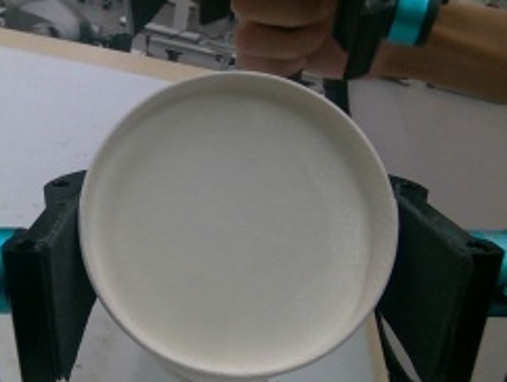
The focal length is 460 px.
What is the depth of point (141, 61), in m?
0.576
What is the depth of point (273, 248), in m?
0.083
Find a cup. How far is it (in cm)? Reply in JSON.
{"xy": [237, 231], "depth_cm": 8.3}
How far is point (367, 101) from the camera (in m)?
2.284
